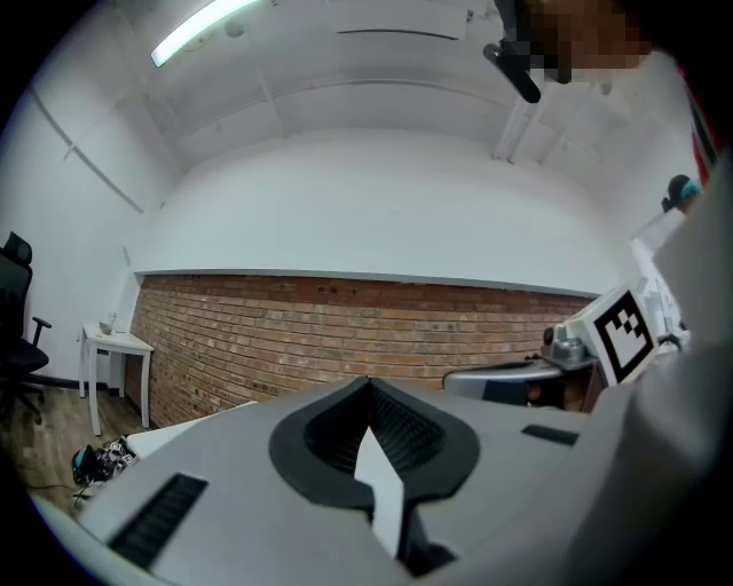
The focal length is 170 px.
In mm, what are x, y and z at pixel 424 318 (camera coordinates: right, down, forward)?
(318, 140, 906)

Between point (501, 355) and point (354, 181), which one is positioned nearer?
point (501, 355)

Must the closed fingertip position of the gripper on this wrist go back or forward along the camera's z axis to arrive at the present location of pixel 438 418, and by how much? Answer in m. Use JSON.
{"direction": "back", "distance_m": 0.058}

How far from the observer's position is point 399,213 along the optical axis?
0.976 metres

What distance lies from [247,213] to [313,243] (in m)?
0.643

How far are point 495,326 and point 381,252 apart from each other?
79.0 centimetres

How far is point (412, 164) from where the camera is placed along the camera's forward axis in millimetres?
1146

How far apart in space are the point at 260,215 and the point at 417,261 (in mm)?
1067

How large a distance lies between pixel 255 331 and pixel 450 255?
3.909ft

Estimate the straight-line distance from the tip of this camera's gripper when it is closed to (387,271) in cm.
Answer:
76.5

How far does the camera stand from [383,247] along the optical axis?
2.943 ft

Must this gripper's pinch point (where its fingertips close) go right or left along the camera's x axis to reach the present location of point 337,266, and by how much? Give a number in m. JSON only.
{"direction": "left", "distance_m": 0.153}

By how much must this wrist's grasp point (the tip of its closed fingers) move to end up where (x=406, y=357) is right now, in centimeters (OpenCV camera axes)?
(19.8, 27.8, 73.3)

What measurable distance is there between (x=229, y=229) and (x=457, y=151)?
202.0cm

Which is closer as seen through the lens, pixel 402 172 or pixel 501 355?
pixel 501 355

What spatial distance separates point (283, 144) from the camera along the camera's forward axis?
1368 mm

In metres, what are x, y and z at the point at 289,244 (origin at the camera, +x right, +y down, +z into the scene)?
(-0.440, -0.281, 0.929)

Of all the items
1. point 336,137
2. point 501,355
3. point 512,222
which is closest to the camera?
point 501,355

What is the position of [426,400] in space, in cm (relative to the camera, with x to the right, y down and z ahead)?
(2.8, 4.9, 6.9)

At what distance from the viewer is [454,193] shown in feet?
3.384

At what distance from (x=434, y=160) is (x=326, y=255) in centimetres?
120.9

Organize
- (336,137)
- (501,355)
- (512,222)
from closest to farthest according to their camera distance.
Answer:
(501,355) → (512,222) → (336,137)

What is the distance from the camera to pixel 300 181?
3.677 feet

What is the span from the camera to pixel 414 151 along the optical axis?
3.979 feet

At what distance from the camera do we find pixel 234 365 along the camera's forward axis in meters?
0.850

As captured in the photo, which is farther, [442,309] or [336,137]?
[336,137]

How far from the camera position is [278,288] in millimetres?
999
